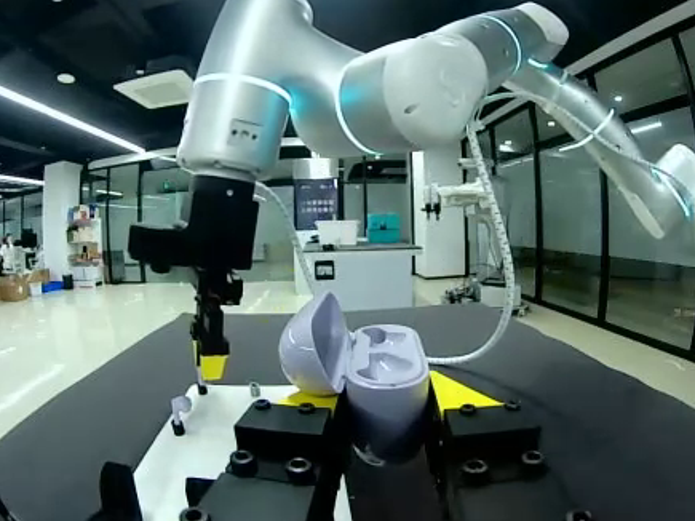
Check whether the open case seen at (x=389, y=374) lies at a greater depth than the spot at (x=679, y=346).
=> no
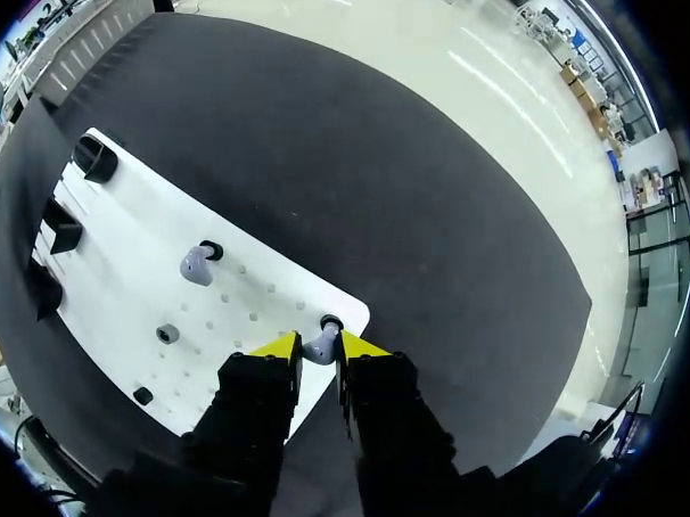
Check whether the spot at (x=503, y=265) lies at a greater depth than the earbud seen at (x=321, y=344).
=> yes
